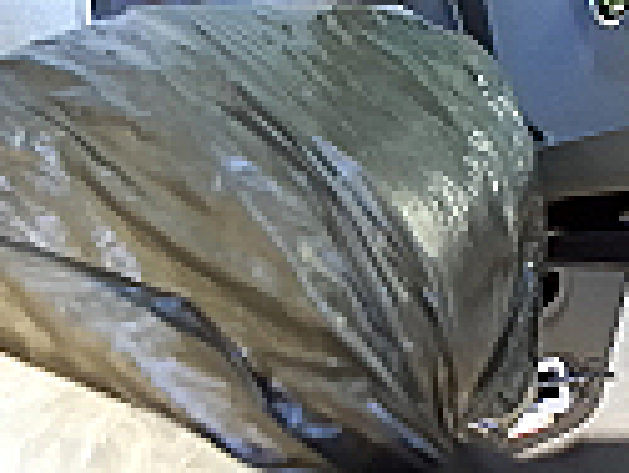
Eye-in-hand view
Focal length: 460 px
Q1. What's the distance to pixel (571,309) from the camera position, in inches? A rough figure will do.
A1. 20 in, roughly.

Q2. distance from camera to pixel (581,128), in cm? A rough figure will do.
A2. Roughly 55 cm from the viewpoint.

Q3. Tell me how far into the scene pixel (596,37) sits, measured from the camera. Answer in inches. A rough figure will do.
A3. Roughly 22 in.

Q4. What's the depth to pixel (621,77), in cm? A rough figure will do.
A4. It's about 58 cm away.

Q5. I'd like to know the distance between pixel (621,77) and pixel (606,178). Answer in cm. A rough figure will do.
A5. The distance is about 47 cm.

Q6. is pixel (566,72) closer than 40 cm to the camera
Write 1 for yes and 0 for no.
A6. 0

